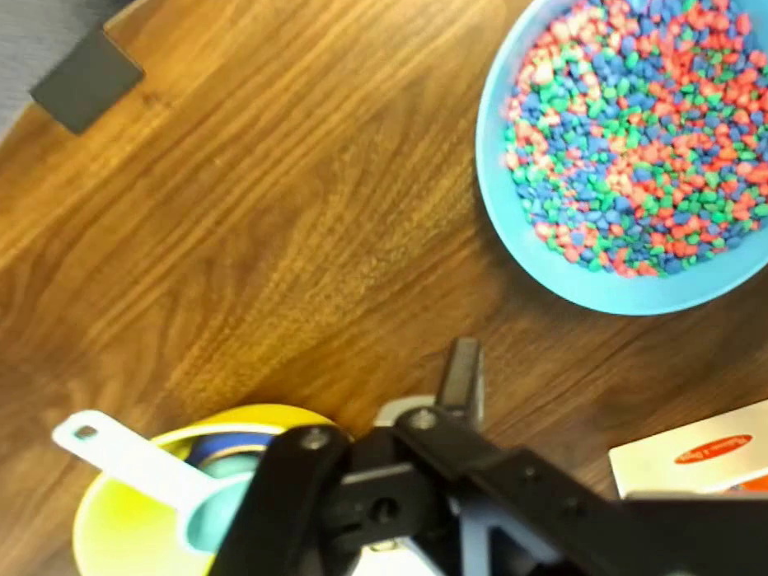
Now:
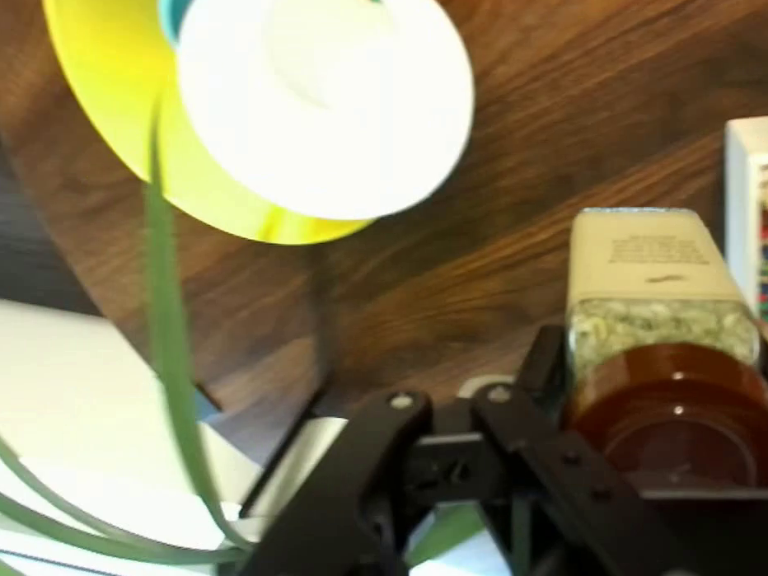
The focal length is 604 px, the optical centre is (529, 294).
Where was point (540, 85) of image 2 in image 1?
hidden
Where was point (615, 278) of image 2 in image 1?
out of view
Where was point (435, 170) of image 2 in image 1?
out of view
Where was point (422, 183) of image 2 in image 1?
out of view
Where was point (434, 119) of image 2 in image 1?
out of view
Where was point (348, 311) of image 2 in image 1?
out of view
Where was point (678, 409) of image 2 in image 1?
out of view
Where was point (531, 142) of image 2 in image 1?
hidden
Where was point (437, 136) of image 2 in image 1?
out of view
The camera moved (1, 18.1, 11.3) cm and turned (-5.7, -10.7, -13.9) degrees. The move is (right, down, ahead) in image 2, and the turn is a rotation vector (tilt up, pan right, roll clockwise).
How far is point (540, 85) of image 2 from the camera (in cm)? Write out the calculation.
Match in image 1: hidden, so can't triangulate
Estimated depth ≈ 32.2 cm
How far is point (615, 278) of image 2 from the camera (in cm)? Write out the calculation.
Match in image 1: out of view, so can't triangulate
Estimated depth ≈ 15.1 cm
